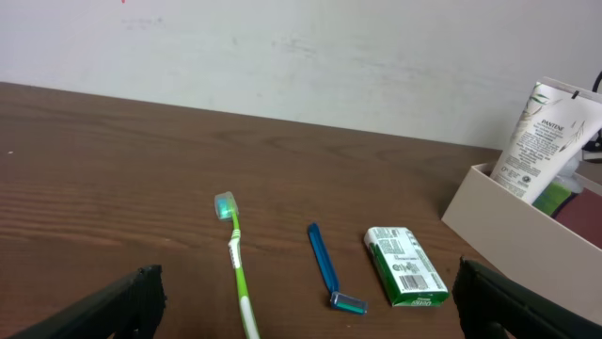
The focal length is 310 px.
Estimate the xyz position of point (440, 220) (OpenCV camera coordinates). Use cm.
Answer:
(19.4, 7.1, 43.1)

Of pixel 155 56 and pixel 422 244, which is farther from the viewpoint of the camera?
pixel 155 56

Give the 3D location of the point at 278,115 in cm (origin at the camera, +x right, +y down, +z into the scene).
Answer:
(-4.9, -11.0, 60.9)

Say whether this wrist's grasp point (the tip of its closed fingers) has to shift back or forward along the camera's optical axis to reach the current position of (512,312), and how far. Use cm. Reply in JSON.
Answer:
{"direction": "back", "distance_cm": 2.5}

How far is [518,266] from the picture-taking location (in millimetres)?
337

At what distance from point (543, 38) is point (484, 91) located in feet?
0.44

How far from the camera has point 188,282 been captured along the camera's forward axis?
0.890 feet

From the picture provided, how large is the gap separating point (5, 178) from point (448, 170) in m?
0.65

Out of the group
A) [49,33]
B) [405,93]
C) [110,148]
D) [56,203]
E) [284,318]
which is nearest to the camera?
[284,318]

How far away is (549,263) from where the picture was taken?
1.010 feet

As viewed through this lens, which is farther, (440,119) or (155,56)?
(440,119)

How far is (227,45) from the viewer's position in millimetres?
524

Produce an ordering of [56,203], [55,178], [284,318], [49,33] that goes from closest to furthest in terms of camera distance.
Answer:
[284,318] < [56,203] < [55,178] < [49,33]

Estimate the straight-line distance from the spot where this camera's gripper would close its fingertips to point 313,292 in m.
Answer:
0.21

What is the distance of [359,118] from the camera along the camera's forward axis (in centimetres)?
63.5

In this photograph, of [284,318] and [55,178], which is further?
[55,178]

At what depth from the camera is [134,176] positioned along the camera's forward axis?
1.238 feet

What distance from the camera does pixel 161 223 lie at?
1.059 feet

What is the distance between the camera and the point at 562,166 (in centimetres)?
31.9

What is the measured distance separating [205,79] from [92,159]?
0.24m

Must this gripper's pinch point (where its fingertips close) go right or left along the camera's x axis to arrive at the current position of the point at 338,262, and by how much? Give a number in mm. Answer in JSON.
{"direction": "right", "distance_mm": 38}

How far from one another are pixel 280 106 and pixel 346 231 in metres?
0.32

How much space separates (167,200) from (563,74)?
0.79m

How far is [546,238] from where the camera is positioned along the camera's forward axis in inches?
12.10

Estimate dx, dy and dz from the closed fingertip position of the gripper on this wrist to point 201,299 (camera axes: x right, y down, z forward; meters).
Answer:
(-0.086, 0.076, 0.164)

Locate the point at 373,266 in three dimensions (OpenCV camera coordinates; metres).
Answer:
(0.077, 0.105, 0.332)

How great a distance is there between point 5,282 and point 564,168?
55.9 cm
